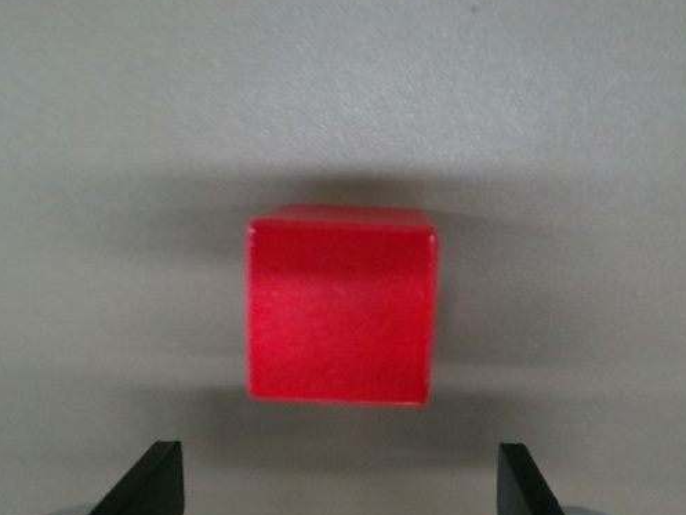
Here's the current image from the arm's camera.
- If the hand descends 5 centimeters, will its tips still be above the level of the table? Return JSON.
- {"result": false}
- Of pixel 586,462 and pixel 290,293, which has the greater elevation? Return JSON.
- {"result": "pixel 290,293"}
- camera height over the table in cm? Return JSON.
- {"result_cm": 17.9}
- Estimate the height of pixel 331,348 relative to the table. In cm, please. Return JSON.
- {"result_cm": 4.5}
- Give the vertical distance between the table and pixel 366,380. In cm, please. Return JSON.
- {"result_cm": 4.5}
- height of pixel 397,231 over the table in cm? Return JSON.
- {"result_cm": 4.4}
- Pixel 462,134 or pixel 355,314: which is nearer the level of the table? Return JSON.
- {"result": "pixel 462,134"}
